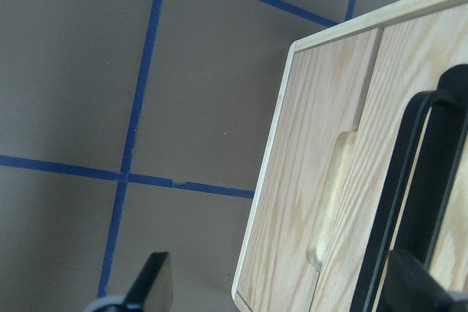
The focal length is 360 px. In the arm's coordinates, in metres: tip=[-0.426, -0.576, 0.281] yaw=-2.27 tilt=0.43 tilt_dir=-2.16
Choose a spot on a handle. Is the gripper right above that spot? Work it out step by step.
Handle: pixel (451, 101)
Where the gripper would land: (166, 174)
Error right in the image ≈ 0.130 m
Error up in the image ≈ 0.071 m
Image right, in the arm's axes = (cos(yaw), sin(yaw)) = (cos(-2.27), sin(-2.27)) = (-0.644, -0.765)
Image up, in the arm's axes = (-sin(yaw), cos(yaw)) = (0.765, -0.644)
Move = error right × image right + error up × image up = 0.130 × (-0.644, -0.765) + 0.071 × (0.765, -0.644) = (-0.029, -0.145) m
Goal = tip + move = (-0.426, -0.576) + (-0.029, -0.145) = (-0.455, -0.721) m
Length of the move = √((-0.029)² + (-0.145)²) = 0.148 m
Lined up (within 0.02 m)? 0.148 ≥ 0.02, so no
